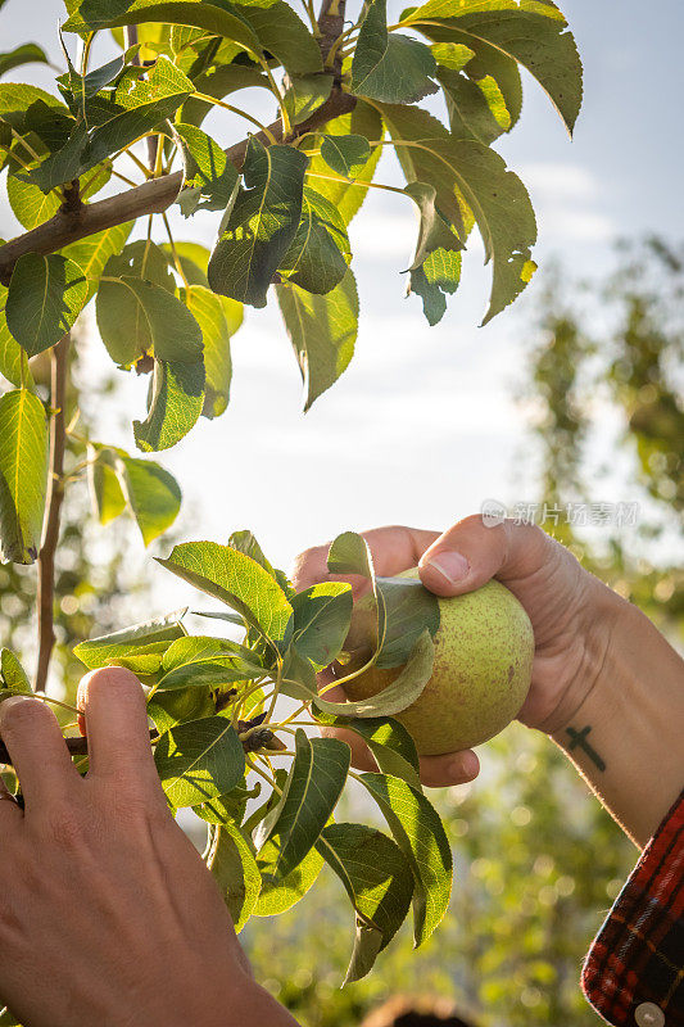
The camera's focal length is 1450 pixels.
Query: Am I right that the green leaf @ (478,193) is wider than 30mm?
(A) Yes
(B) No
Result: (A) Yes
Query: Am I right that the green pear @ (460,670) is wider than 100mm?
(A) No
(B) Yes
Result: (A) No
